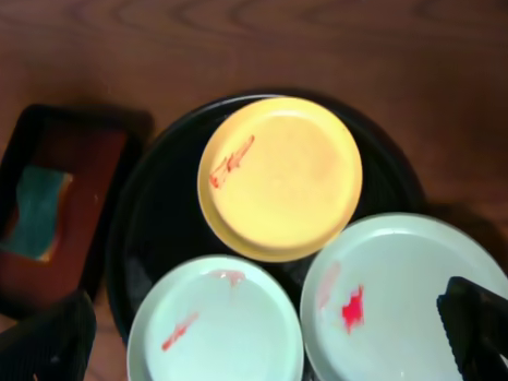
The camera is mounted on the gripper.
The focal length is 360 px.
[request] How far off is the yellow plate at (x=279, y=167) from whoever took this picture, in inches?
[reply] I'd estimate 16.3 in.
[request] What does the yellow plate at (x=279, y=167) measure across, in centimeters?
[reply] The yellow plate at (x=279, y=167): about 18.8 cm.
